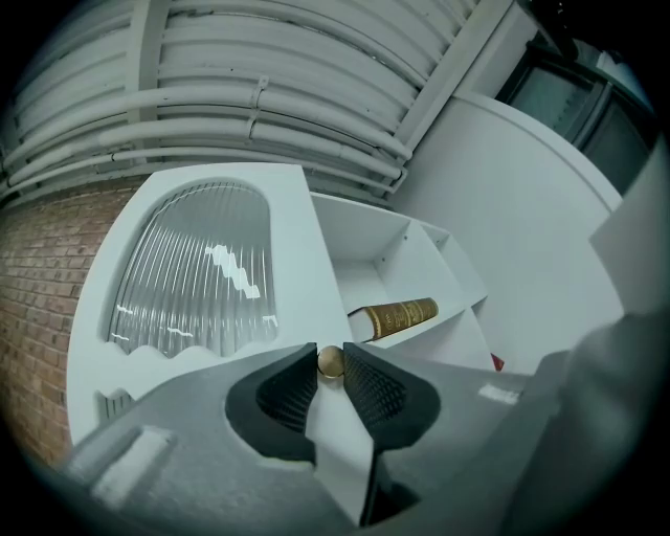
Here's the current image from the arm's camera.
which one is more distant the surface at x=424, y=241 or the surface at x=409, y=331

Of the surface at x=424, y=241 and the surface at x=409, y=331, the more distant from the viewpoint is the surface at x=424, y=241.

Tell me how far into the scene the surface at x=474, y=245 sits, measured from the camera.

The estimated depth of the surface at x=474, y=245 from the camera is 75.0 cm.

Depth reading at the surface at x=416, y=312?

Measured from the camera, the surface at x=416, y=312 is 25.1 cm away.

